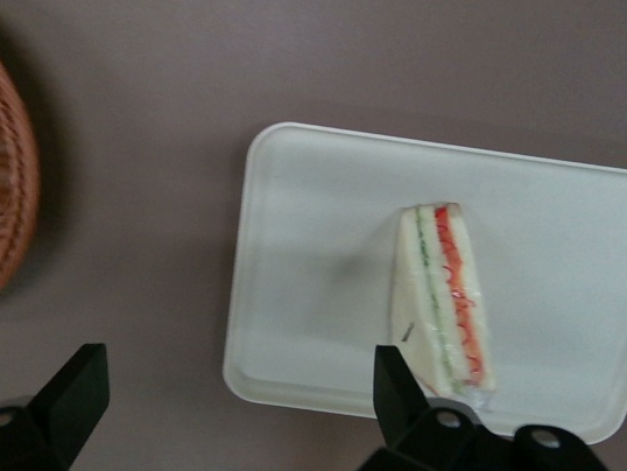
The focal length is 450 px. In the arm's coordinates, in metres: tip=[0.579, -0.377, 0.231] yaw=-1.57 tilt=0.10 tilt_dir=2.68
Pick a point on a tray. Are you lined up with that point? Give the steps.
Tray: at (558, 229)
Going straight down, the gripper lands at: (273, 200)
Error right in the image ≈ 0.241 m
Error up in the image ≈ -0.024 m
Image right, in the arm's axes = (cos(yaw), sin(yaw)) = (cos(-1.57), sin(-1.57)) = (0.001, -1.000)
Image up, in the arm's axes = (-sin(yaw), cos(yaw)) = (1.000, 0.001)
Move = error right × image right + error up × image up = 0.241 × (0.001, -1.000) + (-0.024) × (1.000, 0.001) = (-0.024, -0.241) m
Goal = tip + move = (0.579, -0.377) + (-0.024, -0.241) = (0.555, -0.618) m
Length of the move = √((-0.024)² + (-0.241)²) = 0.242 m
Lined up (within 0.02 m)? 0.242 ≥ 0.02, so no
